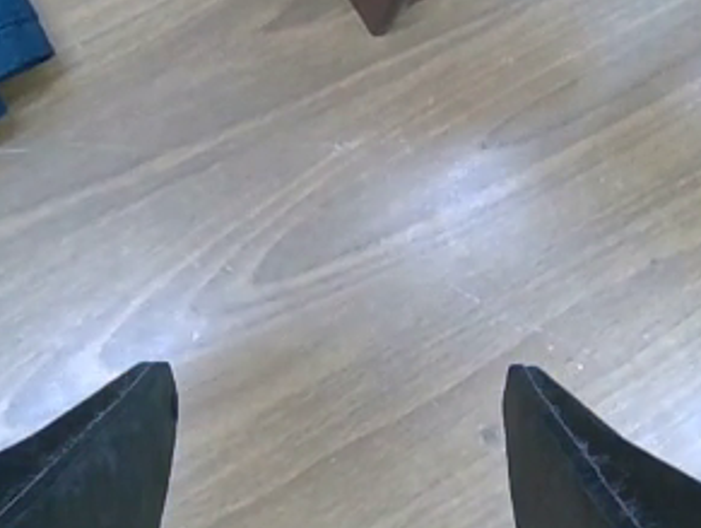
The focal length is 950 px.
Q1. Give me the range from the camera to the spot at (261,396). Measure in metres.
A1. Looks like 0.321m.

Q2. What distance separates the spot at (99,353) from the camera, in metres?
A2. Close to 0.316m.

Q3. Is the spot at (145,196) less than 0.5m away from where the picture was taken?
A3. Yep.

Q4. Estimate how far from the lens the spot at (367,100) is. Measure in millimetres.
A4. Maybe 339mm.

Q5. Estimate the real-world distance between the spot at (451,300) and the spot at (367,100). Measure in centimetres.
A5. Estimated: 7.8cm.

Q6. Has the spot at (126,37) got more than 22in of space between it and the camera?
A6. Nope.

